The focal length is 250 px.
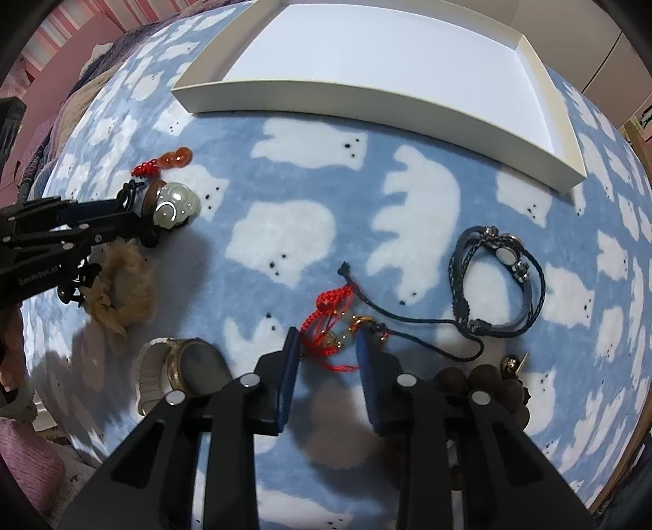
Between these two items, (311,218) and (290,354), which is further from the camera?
(311,218)

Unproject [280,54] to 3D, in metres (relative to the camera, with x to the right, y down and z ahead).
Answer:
(-0.044, -0.203, 0.171)

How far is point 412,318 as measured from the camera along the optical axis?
130mm

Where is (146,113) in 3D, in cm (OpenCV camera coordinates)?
(-19.3, -16.6, 17.8)

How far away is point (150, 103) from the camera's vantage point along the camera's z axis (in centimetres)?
18.0

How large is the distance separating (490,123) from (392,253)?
0.341 ft

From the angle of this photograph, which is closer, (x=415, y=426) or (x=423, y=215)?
(x=415, y=426)

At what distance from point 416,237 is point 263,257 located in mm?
88

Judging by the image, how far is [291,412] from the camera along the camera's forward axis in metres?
0.126

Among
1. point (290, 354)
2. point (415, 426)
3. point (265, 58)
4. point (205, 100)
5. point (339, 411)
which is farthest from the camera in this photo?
point (265, 58)

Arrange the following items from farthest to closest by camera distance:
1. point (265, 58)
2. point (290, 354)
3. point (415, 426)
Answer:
point (265, 58) > point (290, 354) > point (415, 426)

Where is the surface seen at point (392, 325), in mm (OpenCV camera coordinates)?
(35, 31, 130)

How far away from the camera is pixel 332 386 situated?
12.7 cm

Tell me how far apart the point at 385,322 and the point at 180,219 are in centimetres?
14.5

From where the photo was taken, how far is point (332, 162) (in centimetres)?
14.8

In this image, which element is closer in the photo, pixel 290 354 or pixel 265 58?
pixel 290 354

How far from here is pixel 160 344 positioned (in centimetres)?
12.1

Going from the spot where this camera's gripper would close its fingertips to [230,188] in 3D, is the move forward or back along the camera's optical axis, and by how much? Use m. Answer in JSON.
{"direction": "forward", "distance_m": 0.022}

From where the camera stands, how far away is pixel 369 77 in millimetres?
158

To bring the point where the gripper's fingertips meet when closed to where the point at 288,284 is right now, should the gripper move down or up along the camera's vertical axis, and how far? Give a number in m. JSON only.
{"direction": "up", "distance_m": 0.027}

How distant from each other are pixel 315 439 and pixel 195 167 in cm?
20.0

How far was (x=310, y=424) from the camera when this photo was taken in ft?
0.408

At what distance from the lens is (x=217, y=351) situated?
5.30 inches

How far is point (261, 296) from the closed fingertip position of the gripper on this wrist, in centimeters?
4.4

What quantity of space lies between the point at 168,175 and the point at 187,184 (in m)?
0.026

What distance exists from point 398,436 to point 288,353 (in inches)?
3.50

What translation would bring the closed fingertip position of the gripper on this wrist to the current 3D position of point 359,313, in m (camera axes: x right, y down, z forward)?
(0.016, -0.012, 0.003)
